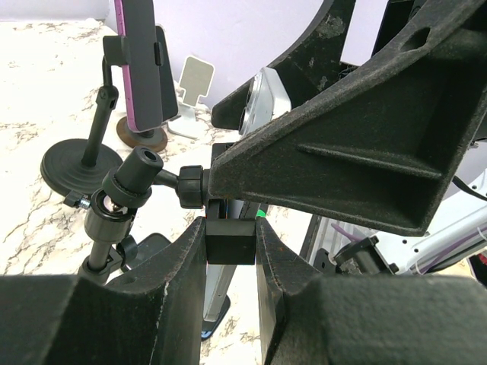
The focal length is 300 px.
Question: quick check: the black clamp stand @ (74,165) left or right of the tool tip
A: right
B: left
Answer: B: left

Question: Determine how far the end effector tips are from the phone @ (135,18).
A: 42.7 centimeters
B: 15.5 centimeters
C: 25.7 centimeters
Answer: C: 25.7 centimeters

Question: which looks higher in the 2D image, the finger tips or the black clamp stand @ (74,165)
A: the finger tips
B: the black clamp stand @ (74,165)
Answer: B: the black clamp stand @ (74,165)

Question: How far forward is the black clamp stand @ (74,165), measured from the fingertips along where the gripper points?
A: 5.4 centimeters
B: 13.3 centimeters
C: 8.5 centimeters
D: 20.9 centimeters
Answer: D: 20.9 centimeters

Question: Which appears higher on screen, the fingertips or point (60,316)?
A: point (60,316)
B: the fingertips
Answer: B: the fingertips

